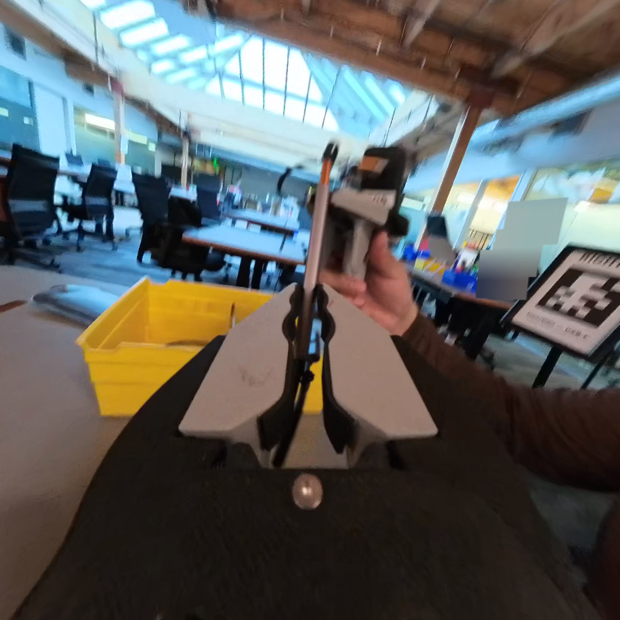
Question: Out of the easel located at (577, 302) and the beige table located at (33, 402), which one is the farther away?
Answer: the easel

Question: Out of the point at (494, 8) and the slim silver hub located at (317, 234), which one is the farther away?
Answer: the point at (494, 8)

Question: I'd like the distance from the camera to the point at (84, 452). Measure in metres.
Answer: 0.252 m

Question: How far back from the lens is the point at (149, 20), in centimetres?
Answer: 430.7 cm

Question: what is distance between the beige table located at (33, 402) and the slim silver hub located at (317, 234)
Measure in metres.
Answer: 0.370 m

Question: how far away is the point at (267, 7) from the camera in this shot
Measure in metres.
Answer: 3.063 m

